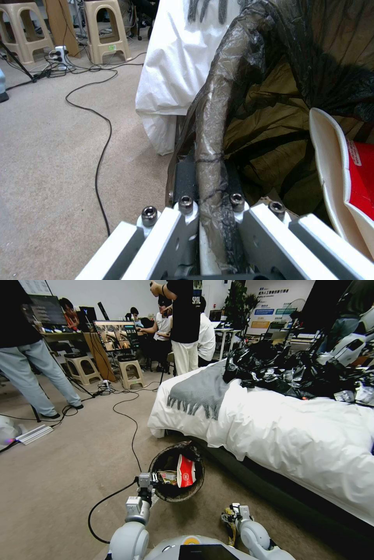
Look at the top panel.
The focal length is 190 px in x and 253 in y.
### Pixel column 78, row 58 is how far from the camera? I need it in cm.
about 176.1 centimeters

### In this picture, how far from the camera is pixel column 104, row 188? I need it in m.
about 0.640 meters

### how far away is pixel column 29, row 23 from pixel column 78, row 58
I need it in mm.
about 558 millimeters

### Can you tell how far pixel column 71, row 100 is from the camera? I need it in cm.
about 113.2 centimeters

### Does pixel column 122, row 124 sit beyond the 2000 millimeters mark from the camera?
no

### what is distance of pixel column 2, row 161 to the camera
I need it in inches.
about 29.1 inches

